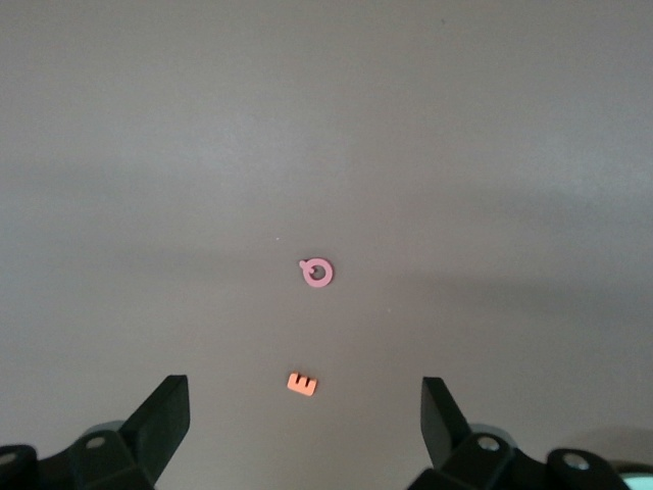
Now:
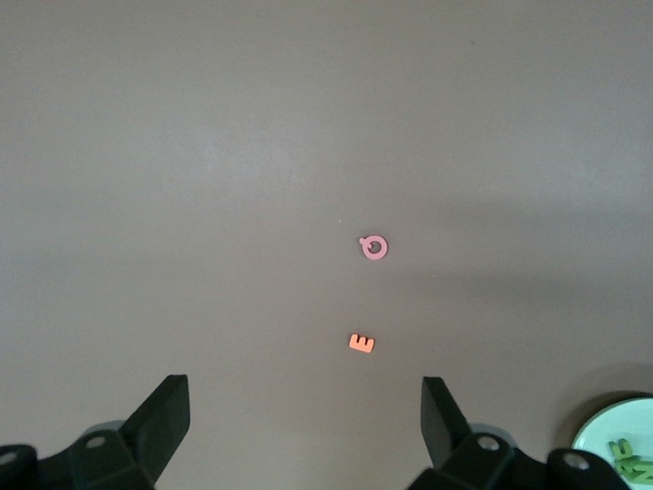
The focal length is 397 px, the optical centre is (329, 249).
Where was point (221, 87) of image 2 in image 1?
[138, 72]
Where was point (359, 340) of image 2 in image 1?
[299, 380]
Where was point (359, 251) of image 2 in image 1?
[299, 277]
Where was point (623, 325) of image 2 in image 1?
[622, 380]
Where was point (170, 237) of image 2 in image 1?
[83, 249]
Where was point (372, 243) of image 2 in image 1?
[315, 267]
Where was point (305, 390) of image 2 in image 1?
[238, 433]
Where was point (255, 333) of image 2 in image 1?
[180, 365]
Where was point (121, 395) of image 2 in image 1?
[33, 426]
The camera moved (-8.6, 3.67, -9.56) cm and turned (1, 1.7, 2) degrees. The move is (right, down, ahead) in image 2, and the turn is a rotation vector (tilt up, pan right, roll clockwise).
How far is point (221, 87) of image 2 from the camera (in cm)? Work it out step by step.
Match in image 1: (138, 72)
Lens distortion: small
Corrected for the turn = (138, 72) rotated by (-1, -1.7, -2) degrees = (119, 85)
Parallax in x = 119 - 221 = -102 px
Pixels from centre = 119 - 329 = -210 px
Depth = (focal length · move right - pixels from centre · move ahead) / parallax = (397 · (-8.6) - (-210) · (-9.56)) / (-102) = (-3414.2 - 2007.6) / (-102) = -5421.8 / (-102) = 53.2 cm
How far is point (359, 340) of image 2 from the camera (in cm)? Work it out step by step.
Match in image 1: (299, 380)
Lens distortion: small
Corrected for the turn = (299, 380) rotated by (-1, -1.7, -2) degrees = (292, 389)
Parallax in x = 292 - 359 = -67 px
Pixels from centre = 292 - 329 = -37 px
Depth = (focal length · move right - pixels from centre · move ahead) / parallax = (397 · (-8.6) - (-37) · (-9.56)) / (-67) = (-3414.2 - 353.72) / (-67) = -3767.92 / (-67) = 56.2 cm
